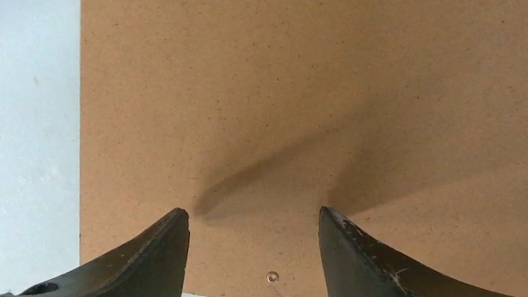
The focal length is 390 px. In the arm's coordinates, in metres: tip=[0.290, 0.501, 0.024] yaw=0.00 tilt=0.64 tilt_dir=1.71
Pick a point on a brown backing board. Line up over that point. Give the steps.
Brown backing board: pixel (392, 87)
Spot straight below the gripper: (253, 211)
Error right in the image: about 0.049 m
Error up in the image: about 0.048 m
Image right, in the arm's axes = (cos(yaw), sin(yaw)) = (cos(0.00), sin(0.00)) = (1.000, 0.000)
Image up, in the arm's axes = (-sin(yaw), cos(yaw)) = (0.000, 1.000)
Move = error right * image right + error up * image up = 0.049 * (1.000, 0.000) + 0.048 * (0.000, 1.000) = (0.049, 0.048) m
Target = tip + move = (0.290, 0.501) + (0.049, 0.048) = (0.339, 0.549) m
Distance to move = sqrt(0.049^2 + 0.048^2) = 0.069 m
Lined up before moving (within 0.02 m)? 0.069 >= 0.02, so no
